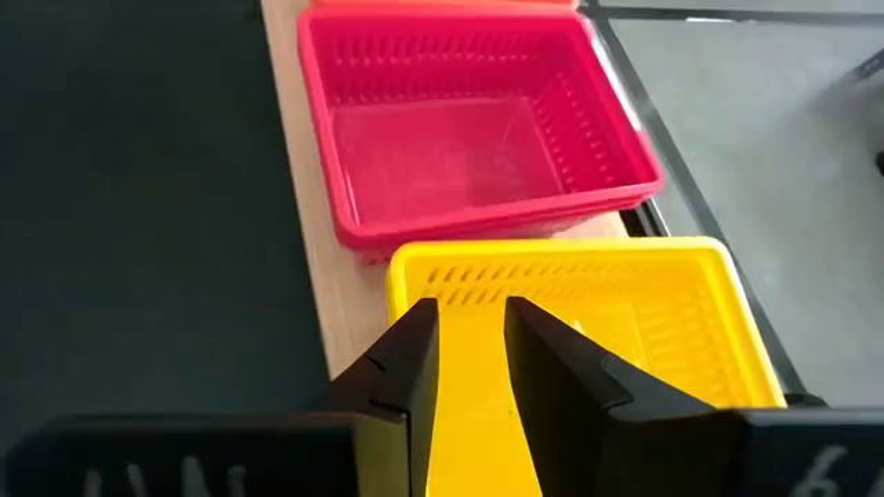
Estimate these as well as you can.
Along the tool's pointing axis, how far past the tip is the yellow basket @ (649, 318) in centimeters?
10.2

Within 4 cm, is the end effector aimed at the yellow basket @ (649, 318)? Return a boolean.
false

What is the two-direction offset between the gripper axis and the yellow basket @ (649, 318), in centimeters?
right 9.3; down 5.6

